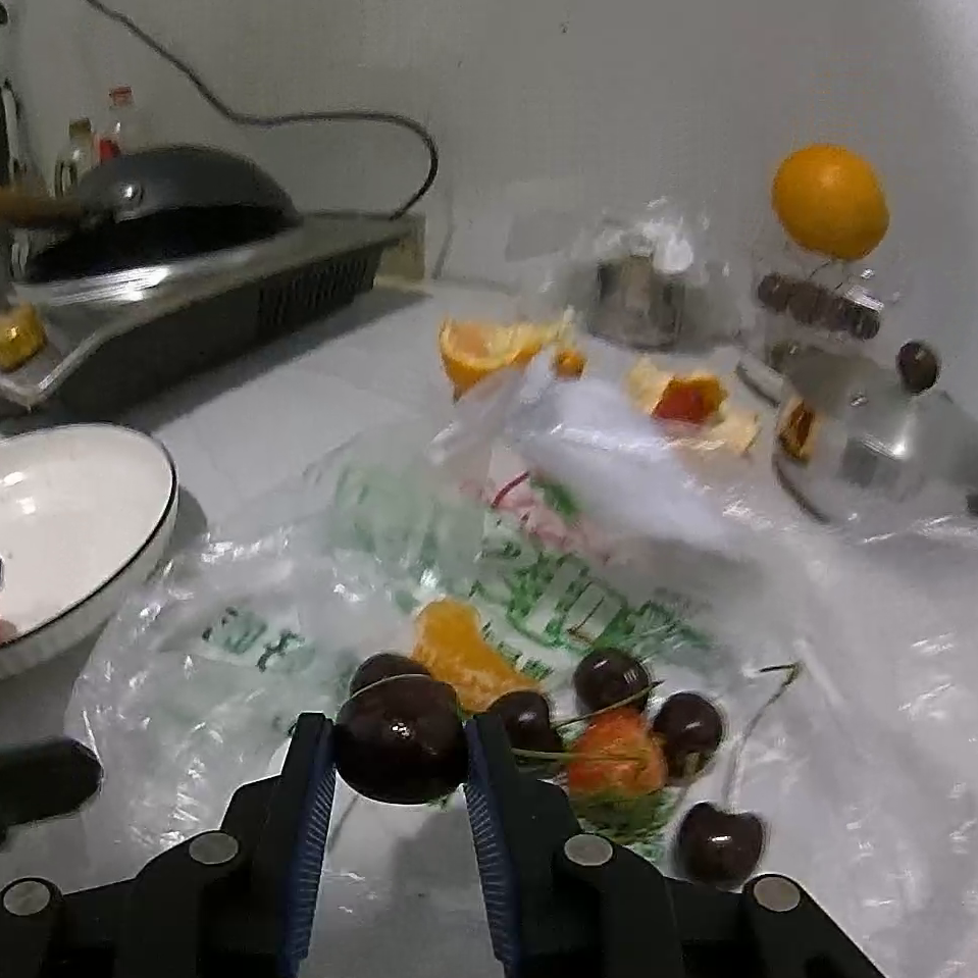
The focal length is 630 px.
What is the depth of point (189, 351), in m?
0.41
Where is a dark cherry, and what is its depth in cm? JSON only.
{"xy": [401, 738], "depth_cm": 11.5}
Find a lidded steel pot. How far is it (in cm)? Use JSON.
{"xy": [884, 447], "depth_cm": 24.9}
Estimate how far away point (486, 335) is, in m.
0.38
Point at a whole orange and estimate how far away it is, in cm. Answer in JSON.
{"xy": [829, 198], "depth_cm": 30.3}
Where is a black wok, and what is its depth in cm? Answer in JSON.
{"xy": [160, 204], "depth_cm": 46.1}
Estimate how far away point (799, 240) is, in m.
0.35
